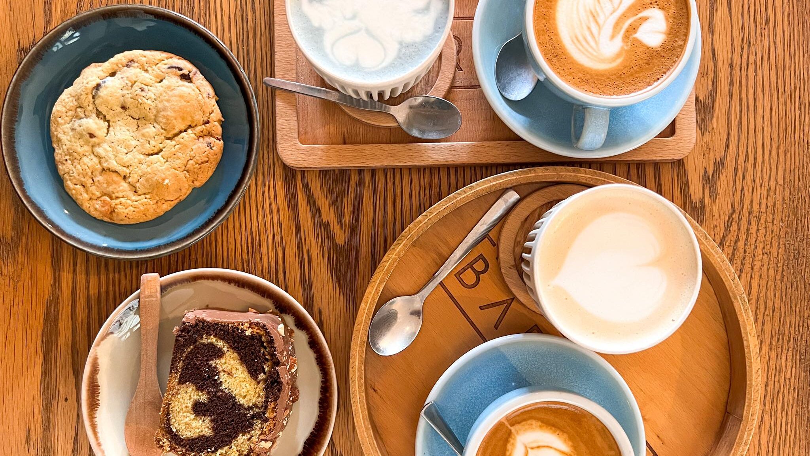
max dimension of the metal teaspoon @ 405,114: 13.0 centimeters
the chocolate chip cookie grasp width: 11.4 centimeters
the third spoon on tray @ 409,307 camera depth: 44.2 centimeters
